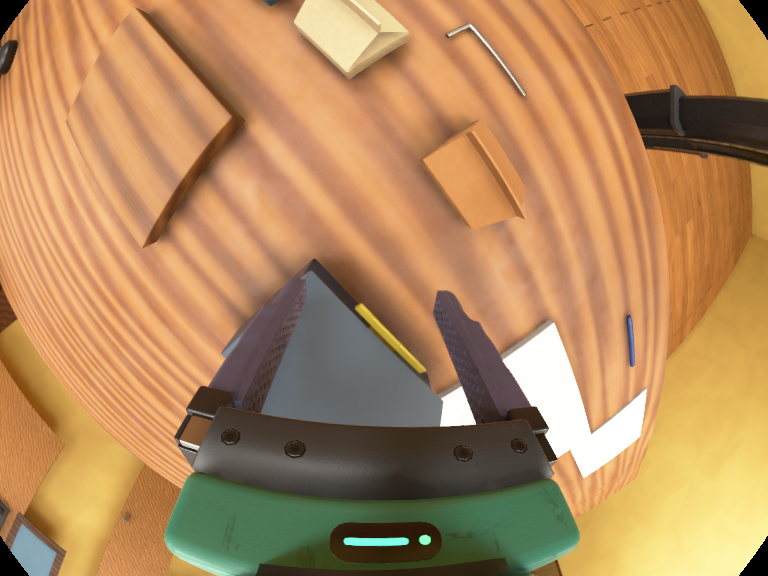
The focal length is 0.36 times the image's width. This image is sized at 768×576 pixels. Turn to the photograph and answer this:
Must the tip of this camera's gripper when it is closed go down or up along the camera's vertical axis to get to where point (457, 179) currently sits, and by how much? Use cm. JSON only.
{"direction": "up", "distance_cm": 9.5}

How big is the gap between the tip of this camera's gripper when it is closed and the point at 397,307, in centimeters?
12.9

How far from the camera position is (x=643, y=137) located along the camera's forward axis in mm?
389

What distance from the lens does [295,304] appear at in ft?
0.444

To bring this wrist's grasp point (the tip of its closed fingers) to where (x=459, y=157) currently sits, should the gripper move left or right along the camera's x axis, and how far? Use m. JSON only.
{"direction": "right", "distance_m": 0.067}

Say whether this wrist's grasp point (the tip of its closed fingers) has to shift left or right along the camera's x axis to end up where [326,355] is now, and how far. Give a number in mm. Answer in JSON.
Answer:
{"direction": "left", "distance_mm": 33}

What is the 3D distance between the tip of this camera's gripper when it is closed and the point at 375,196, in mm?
119

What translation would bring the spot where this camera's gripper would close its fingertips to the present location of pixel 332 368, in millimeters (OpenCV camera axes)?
(-29, 52, 21)

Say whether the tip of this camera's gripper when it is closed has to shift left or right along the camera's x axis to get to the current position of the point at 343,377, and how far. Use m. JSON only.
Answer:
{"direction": "left", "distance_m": 0.022}

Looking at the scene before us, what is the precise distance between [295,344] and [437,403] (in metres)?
0.173

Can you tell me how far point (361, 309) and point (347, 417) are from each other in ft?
0.302

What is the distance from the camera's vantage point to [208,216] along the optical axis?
24.3 cm

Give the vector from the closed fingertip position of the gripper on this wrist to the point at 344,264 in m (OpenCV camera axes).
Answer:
(-0.031, -0.029, 0.104)

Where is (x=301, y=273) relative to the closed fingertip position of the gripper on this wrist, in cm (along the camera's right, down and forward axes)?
(-6.7, -1.9, 7.3)

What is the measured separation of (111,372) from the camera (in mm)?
338

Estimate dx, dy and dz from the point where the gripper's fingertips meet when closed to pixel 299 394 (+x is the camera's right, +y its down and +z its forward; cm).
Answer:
(-4.5, 6.1, -0.9)

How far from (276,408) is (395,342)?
0.131 meters

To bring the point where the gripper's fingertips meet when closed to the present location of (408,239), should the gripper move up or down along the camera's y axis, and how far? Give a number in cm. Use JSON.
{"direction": "up", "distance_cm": 5.3}

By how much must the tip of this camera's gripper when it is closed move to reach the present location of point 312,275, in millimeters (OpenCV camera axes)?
(-49, -15, 45)

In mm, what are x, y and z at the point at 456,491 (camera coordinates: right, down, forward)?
(15, 41, 43)
